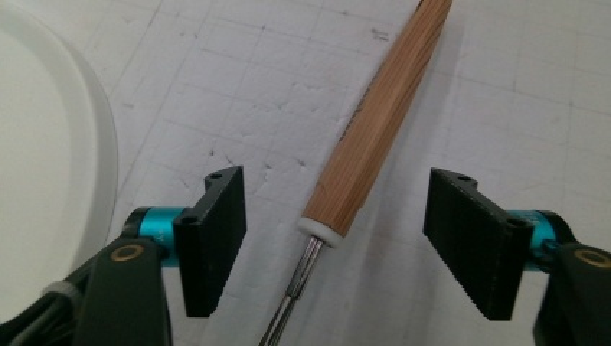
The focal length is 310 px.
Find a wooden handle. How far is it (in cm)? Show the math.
Location: (350, 170)
Opposite edges: (362, 101), (401, 120)
Size in pixels = √((401 − 362)² + (120 − 101)²) = 43 px
Physical size ≈ 1.6 cm
Depth = focal length × physical size / size in pixels = 310 × 1.6 / 43 = 11.5 cm
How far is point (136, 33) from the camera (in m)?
0.153
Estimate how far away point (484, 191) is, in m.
0.126
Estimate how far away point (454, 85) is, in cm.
14.1
